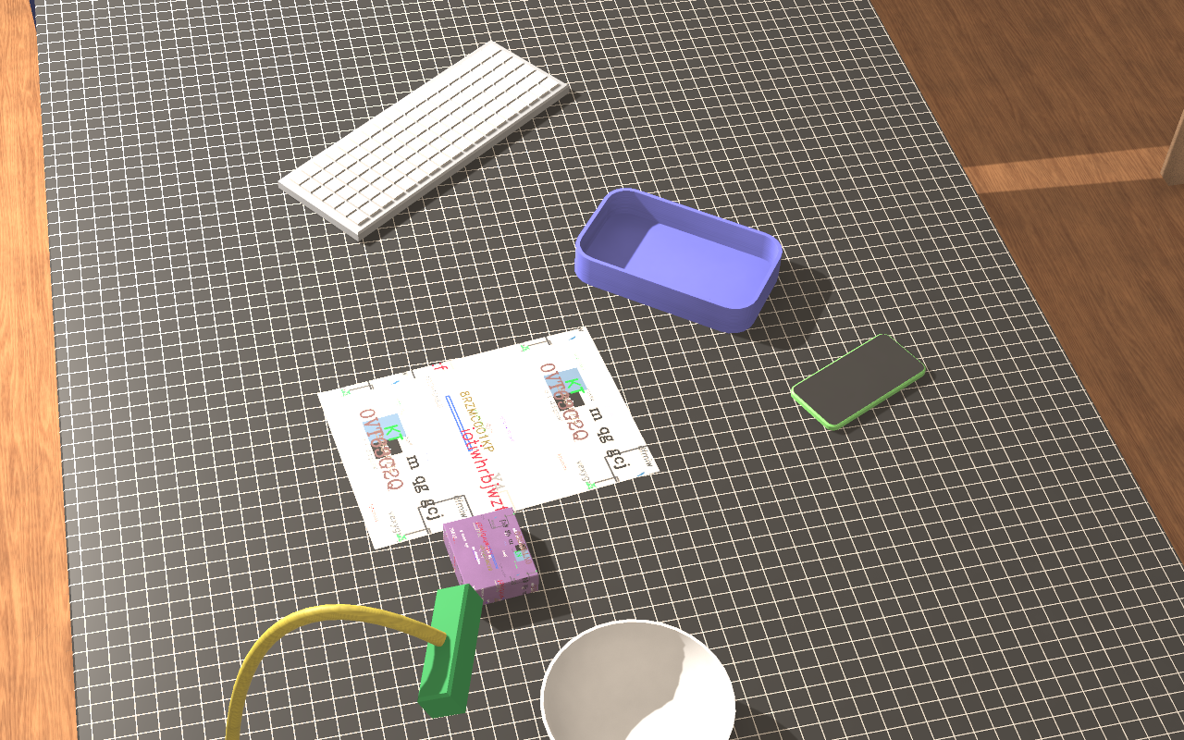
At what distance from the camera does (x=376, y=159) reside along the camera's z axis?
2083 mm

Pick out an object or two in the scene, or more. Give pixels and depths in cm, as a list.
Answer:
- box [491,555]: 170.3 cm
- phone [857,381]: 189.6 cm

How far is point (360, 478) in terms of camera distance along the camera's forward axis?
1791 mm

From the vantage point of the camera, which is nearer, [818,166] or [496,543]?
[496,543]

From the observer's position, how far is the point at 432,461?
1810mm

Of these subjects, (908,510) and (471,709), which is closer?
(471,709)

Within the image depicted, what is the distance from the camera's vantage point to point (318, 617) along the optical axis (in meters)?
1.193

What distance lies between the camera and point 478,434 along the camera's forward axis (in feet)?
6.025

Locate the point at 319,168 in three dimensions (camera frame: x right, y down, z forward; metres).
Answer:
(-0.312, -0.231, 2.068)

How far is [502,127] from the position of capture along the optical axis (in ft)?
7.005

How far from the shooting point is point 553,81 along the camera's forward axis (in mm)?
2191

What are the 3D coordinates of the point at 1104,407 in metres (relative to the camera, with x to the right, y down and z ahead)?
(0.769, 0.056, 2.706)

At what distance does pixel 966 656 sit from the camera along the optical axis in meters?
1.683

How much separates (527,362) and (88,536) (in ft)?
1.576

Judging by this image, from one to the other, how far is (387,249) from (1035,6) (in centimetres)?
180.7

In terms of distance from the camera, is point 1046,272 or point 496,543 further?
point 1046,272

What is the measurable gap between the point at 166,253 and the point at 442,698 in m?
0.956

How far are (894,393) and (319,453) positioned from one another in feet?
1.966
